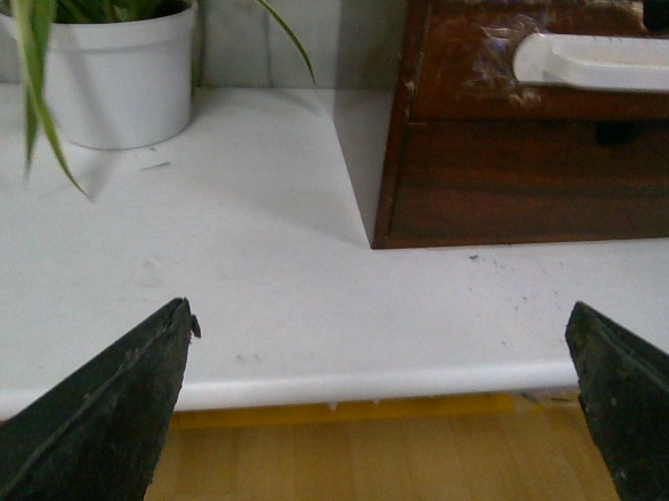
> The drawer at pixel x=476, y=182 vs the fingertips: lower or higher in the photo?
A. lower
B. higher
B
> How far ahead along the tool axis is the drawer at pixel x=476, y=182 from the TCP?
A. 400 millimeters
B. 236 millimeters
B
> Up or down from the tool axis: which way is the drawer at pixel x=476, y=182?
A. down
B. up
A
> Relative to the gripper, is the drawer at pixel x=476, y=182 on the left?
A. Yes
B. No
B
